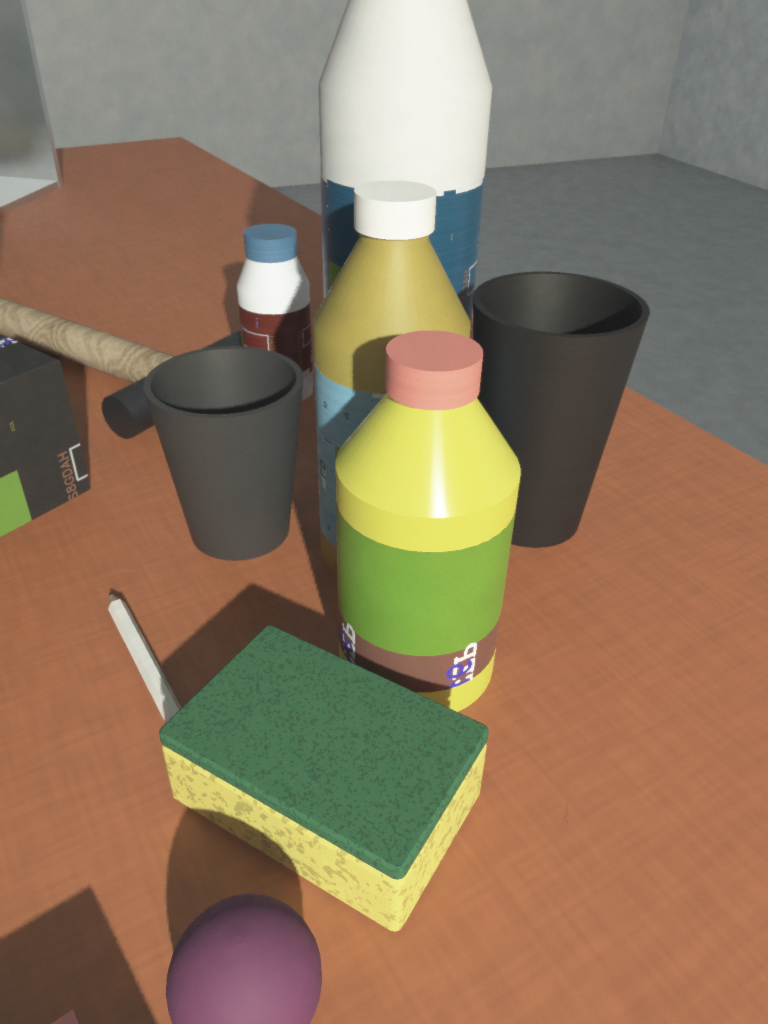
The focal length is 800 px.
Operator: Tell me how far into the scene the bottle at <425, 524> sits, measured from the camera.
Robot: The bottle at <425, 524> lies at roughly 0.249 metres from the camera.
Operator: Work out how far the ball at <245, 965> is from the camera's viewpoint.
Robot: In camera coordinates, the ball at <245, 965> has a depth of 0.193 metres.
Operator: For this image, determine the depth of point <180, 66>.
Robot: The distance from the camera to point <180, 66> comes out to 3.320 metres.
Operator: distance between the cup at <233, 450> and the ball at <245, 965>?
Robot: As the crow flies, the cup at <233, 450> to the ball at <245, 965> is 0.196 metres.
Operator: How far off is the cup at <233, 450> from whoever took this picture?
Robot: The cup at <233, 450> sits 0.332 metres from the camera.
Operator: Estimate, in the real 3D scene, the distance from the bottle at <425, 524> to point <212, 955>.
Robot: Point <212, 955> lies at a distance from the bottle at <425, 524> of about 0.129 metres.
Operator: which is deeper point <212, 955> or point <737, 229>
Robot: For point <212, 955> versus point <737, 229>, the deeper object is point <737, 229>.
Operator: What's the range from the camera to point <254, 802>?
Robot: The camera depth at point <254, 802> is 0.242 metres.
